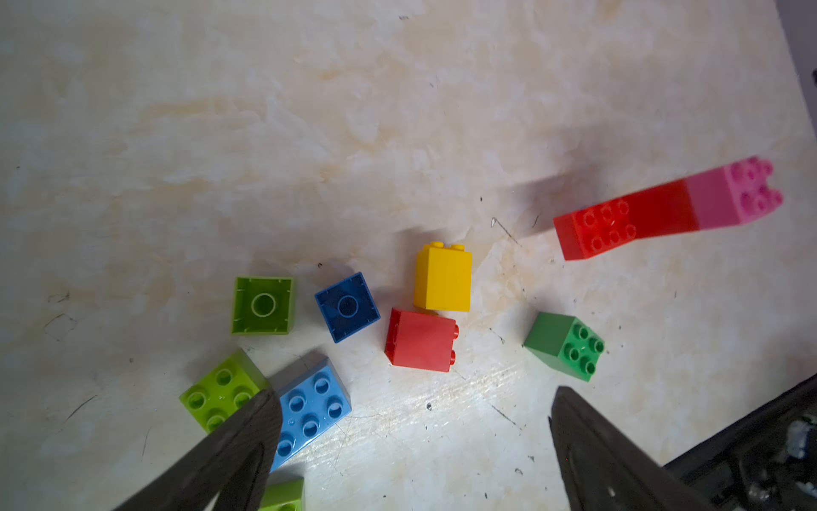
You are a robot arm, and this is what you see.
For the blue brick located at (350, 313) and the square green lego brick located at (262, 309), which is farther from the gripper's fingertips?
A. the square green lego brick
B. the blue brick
A. the square green lego brick

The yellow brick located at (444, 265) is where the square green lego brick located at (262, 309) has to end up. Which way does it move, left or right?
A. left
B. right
B. right

